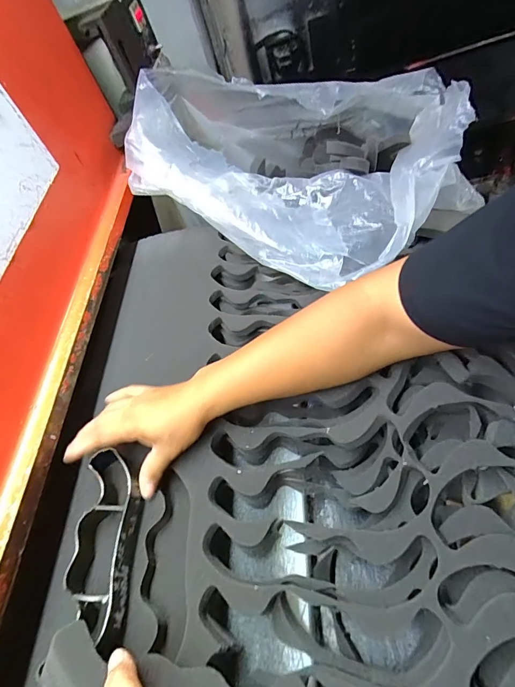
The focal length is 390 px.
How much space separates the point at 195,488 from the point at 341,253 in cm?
33.6

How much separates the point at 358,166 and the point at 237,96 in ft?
1.10

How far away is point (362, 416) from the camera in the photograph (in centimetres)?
39.5

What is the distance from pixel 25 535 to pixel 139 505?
0.342 feet

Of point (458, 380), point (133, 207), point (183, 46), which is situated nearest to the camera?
point (458, 380)

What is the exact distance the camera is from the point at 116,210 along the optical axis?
0.64m

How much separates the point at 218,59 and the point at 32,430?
1.50 m

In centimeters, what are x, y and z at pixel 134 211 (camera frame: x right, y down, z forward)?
(-22.3, -23.9, 70.5)

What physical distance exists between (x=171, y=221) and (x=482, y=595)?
73.4cm

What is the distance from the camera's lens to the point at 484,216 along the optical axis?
266 mm

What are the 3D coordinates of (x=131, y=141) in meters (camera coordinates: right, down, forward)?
(-0.196, -0.312, 0.601)

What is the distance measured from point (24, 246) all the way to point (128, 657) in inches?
16.69

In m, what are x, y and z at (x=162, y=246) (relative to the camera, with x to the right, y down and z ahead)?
(-0.159, -0.163, 0.651)

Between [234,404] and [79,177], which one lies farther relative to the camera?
[79,177]

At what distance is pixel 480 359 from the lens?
0.37 meters

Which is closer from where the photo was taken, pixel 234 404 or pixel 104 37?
pixel 234 404

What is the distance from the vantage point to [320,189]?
56.1 centimetres

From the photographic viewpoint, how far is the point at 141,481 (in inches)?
16.20

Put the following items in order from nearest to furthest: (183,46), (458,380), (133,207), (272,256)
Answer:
1. (458,380)
2. (272,256)
3. (133,207)
4. (183,46)

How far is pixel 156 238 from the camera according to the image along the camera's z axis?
66.4 cm

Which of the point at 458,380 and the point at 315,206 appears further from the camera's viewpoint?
the point at 315,206

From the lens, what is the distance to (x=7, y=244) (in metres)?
0.43

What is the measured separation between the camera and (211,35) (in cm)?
131.7
